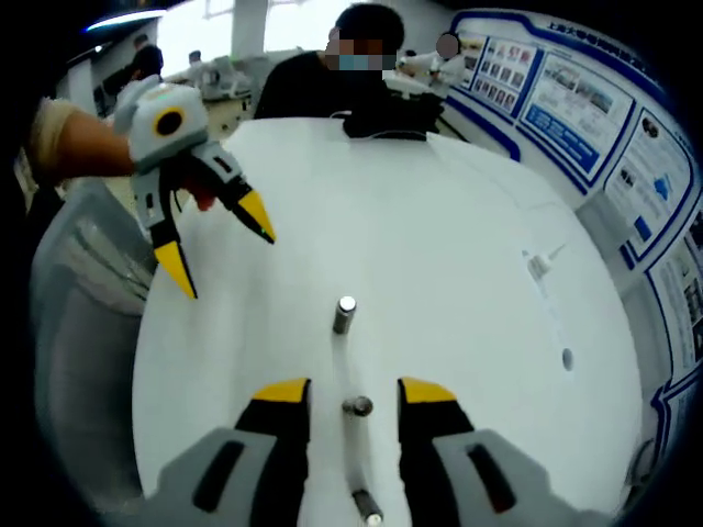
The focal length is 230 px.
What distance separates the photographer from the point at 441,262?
0.297 meters

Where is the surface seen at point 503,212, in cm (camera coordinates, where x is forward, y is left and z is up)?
(41.2, -31.9, 12.7)

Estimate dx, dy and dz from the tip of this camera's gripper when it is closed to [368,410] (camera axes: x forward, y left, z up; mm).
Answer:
(11, -5, -32)

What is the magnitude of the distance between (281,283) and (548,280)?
452 millimetres

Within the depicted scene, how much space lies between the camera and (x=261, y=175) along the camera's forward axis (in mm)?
352

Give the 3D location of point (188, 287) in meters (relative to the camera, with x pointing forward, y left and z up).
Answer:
(0.145, 0.129, -0.012)

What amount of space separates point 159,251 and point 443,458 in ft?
0.680

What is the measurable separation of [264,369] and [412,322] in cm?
16.0

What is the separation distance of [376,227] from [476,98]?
351.2cm

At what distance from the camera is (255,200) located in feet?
0.618

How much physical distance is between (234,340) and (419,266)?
23.2cm

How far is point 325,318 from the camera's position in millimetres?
230

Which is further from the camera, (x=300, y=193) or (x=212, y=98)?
(x=212, y=98)

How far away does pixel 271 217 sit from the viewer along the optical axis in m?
0.297

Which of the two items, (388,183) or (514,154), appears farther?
(514,154)

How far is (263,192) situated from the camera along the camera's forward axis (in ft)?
1.066

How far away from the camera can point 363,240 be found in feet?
0.973

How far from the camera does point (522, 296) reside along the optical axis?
0.288 m

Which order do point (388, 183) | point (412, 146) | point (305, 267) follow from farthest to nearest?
point (412, 146)
point (388, 183)
point (305, 267)

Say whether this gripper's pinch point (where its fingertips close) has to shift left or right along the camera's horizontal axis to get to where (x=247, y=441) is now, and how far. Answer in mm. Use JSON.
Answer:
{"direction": "left", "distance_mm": 38}

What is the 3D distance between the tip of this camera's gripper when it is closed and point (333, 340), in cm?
9.6

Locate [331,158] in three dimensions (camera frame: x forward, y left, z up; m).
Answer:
(0.407, 0.047, 0.218)

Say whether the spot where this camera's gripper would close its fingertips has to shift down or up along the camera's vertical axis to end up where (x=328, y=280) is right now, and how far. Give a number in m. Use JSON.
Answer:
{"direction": "up", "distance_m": 0.052}

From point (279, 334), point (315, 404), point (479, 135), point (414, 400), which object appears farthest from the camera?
point (479, 135)

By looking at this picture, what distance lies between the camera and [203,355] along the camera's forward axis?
0.184 metres

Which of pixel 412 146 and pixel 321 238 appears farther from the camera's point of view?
pixel 412 146

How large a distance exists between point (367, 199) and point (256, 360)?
0.901ft
